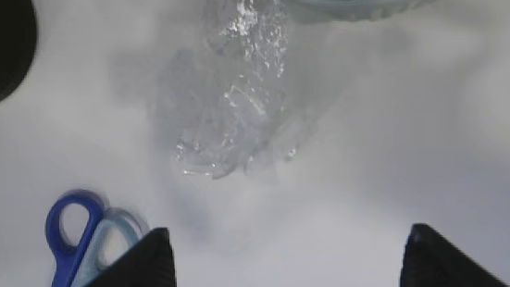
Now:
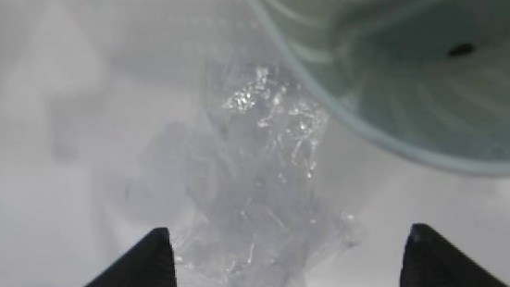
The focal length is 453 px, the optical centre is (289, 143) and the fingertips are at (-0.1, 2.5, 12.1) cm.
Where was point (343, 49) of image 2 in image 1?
out of view
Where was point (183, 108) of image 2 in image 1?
[190, 37]
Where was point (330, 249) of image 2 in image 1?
[294, 127]
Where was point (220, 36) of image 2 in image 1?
out of view
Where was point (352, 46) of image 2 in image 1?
out of view
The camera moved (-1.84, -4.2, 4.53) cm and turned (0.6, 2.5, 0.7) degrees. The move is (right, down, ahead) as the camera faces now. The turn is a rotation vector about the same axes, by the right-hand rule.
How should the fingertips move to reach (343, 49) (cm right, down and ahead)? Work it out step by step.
Same point in image 1: out of view, so can't triangulate
Estimated depth ≈ 14.3 cm
Right of the camera = (x − centre x) × depth ÷ focal length = (343 − 289) × 14.3 ÷ 453 = 1.7 cm
Down from the camera = (y − centre y) × depth ÷ focal length = (49 − 143) × 14.3 ÷ 453 = -3.0 cm
Offset = (right, down, depth) − fingertips = (1.7, -3.0, 14.3) − (-0.1, 2.5, 12.1) = (1.8, -5.5, 2.2) cm
Between the fingers? no
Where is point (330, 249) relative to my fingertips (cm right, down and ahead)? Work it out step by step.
Same point in image 1: (294, 127)
Lens distortion: small
Without the rotation = (294, 127) rotated by (-0.6, -2.5, -0.7) degrees = (274, 132)
Shift in y = 132 − 249 = -117 px
Pixels from centre = 132 − 143 = -11 px
Depth = (focal length × move down − pixels from centre × move ahead) ÷ shift = (453 × (-4.2) − (-11) × 4.53) ÷ (-117) = (-1902.6 − (-49.83)) ÷ (-117) = -1852.77 ÷ (-117) = 15.8 cm
Right of the camera = (x − centre x) × depth ÷ focal length = (330 − 289) × 15.8 ÷ 453 = 1.4 cm
Down from the camera = (y − centre y) × depth ÷ focal length = (249 − 143) × 15.8 ÷ 453 = 3.7 cm
Offset = (right, down, depth) − fingertips = (1.4, 3.7, 15.8) − (-0.1, 2.5, 12.1) = (1.5, 1.2, 3.7) cm
Between the fingers? no
